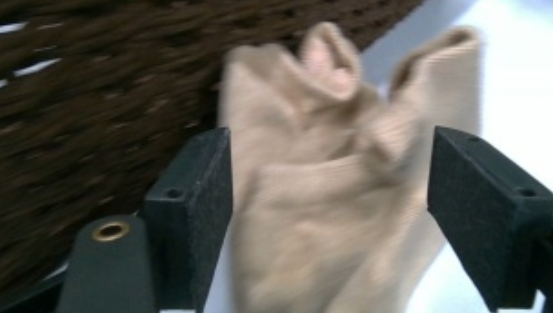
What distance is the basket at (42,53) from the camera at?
It's 92mm away.

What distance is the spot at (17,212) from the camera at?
It's 112mm away.

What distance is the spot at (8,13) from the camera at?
It's 82mm away.

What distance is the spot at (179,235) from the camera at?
It's 71mm away.

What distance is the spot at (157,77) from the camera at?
It's 122mm away.

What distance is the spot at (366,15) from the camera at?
It's 209mm away.

